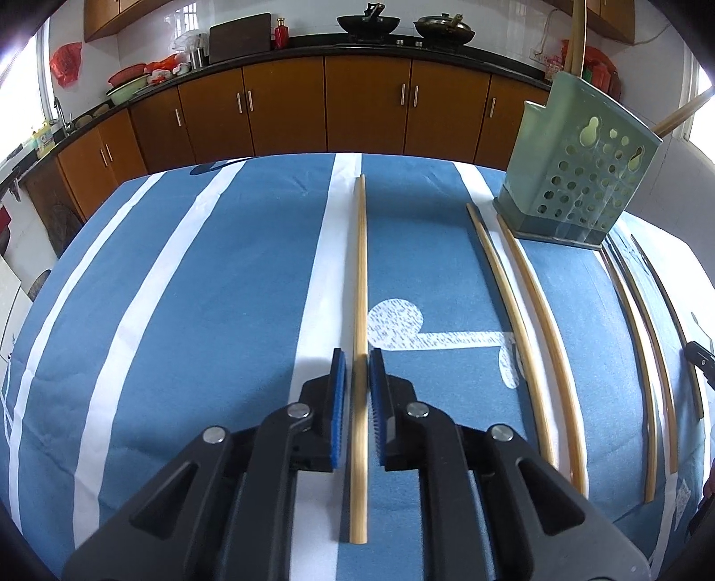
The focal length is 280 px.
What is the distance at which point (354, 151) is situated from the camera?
1.245 m

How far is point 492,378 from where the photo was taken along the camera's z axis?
0.411ft

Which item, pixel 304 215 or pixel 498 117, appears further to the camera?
pixel 498 117

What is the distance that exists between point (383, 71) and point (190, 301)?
1.250m

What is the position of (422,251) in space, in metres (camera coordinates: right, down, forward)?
(0.045, -0.027, 0.183)

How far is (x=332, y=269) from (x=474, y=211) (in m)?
0.136

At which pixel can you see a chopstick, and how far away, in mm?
(359, 277), 163 mm

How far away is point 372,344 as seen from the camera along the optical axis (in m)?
0.138

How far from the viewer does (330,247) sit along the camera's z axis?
0.183m

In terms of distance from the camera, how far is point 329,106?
105.1cm

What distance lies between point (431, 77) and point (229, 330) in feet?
4.286

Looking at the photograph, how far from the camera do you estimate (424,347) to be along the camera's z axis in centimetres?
13.8

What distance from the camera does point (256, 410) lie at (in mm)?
114

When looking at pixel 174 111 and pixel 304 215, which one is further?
pixel 174 111

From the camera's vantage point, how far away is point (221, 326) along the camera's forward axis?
142mm

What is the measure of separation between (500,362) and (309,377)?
0.333 feet

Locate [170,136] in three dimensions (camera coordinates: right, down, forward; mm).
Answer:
(-1031, -858, 1076)

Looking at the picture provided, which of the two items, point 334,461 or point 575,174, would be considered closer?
point 334,461
